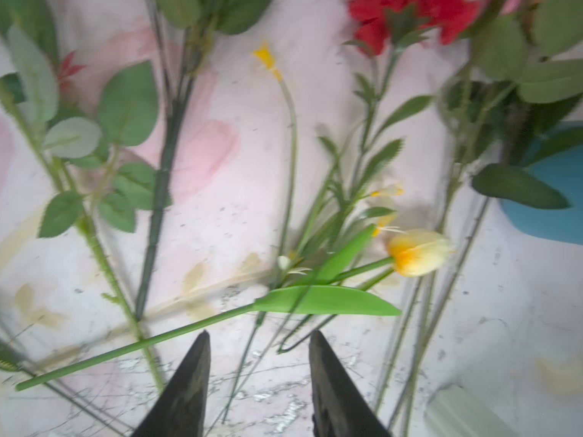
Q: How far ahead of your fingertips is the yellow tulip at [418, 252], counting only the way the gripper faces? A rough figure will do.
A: 4 inches
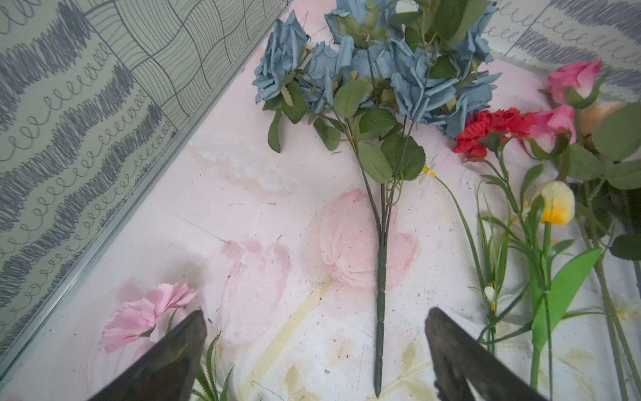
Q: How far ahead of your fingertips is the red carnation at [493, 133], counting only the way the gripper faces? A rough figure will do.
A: 8 inches
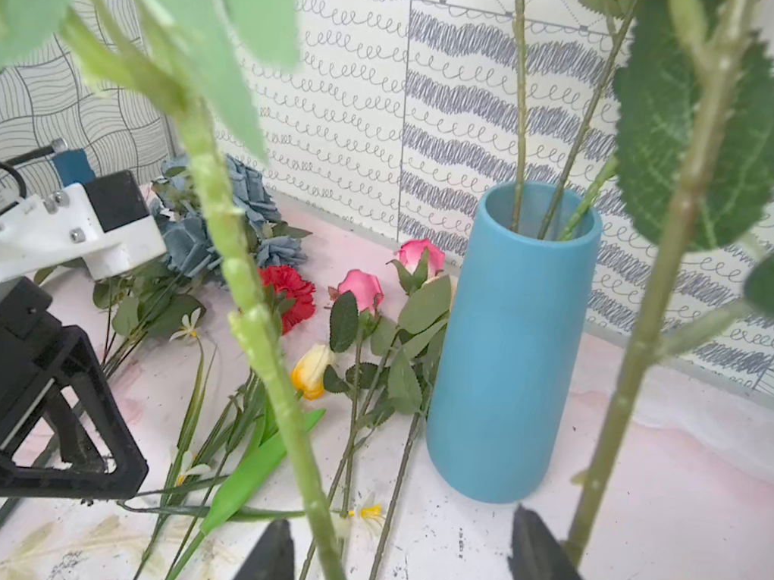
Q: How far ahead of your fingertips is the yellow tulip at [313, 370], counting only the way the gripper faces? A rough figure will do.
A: 11 inches
